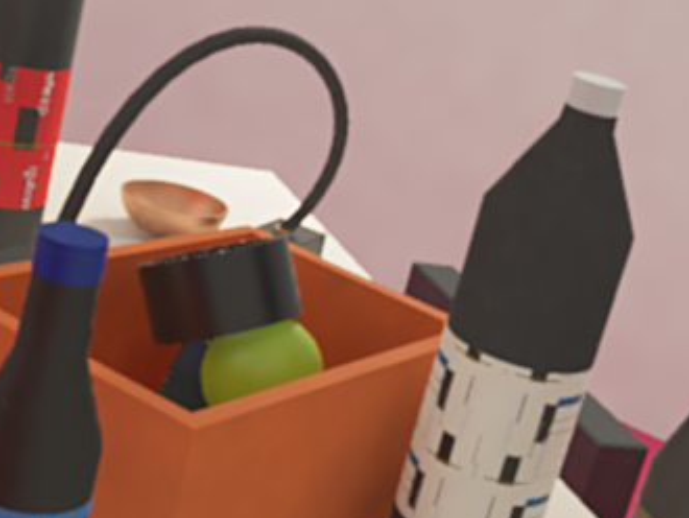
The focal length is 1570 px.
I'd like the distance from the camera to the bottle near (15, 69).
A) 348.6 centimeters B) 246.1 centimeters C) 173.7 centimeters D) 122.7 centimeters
D
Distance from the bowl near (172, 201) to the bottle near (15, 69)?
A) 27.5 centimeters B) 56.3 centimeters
A
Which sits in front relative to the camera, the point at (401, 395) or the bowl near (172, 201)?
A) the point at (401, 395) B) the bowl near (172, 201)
A
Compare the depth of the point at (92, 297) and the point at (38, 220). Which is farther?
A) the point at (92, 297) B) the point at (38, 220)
B
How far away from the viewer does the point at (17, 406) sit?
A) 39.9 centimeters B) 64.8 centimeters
B
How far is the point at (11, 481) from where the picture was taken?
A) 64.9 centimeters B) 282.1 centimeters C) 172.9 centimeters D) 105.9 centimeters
A
